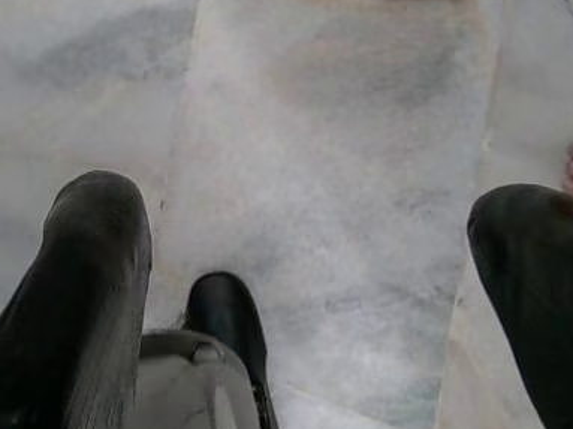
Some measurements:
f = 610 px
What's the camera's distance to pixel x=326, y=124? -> About 62.4 cm.
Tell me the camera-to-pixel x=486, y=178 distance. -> About 62.9 cm.
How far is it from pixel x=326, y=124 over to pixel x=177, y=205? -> About 17.5 cm.
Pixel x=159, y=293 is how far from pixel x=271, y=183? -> About 16.1 cm.
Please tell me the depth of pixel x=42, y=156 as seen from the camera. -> About 61.2 cm.
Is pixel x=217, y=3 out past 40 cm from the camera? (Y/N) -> Y.
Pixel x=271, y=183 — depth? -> About 61.7 cm.
